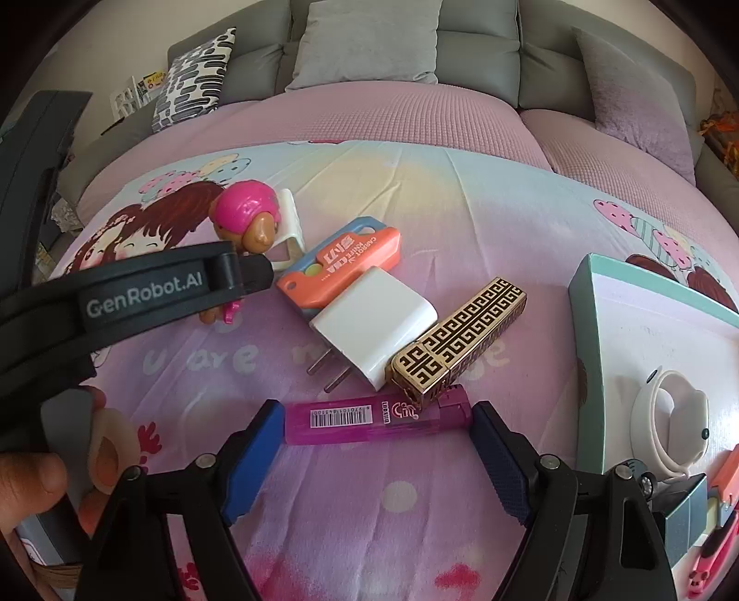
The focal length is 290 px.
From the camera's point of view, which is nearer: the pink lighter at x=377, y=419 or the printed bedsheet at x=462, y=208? the pink lighter
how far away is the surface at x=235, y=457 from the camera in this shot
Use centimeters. 7.1 cm
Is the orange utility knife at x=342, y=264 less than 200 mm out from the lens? yes
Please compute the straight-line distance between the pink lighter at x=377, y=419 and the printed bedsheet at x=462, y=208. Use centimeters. 15.8 cm
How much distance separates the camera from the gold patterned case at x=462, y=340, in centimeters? 11.5 cm
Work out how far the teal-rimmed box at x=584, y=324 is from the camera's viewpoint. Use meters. 0.114 m
